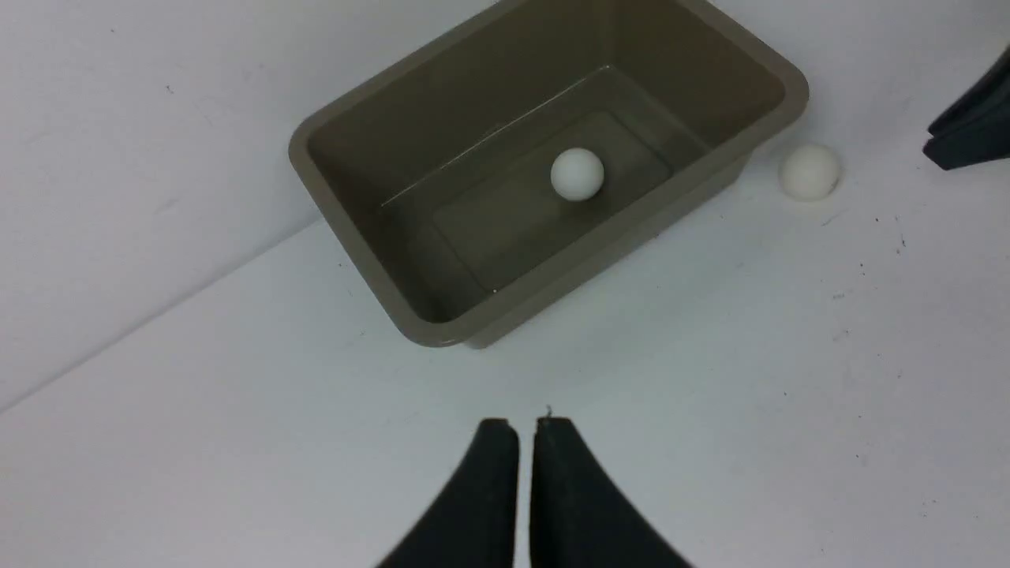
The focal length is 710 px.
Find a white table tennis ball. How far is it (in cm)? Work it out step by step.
Pixel: (577, 172)
Edges: (551, 175), (604, 175)
Size in pixels = 604 - 551 = 53 px
Real size ~ 3.9 cm
Distance = focal length * real size / size in pixels = 710 * 3.9 / 53 = 52.2 cm
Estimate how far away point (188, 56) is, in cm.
43.5
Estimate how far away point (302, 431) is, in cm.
49.5
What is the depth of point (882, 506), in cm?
41.2
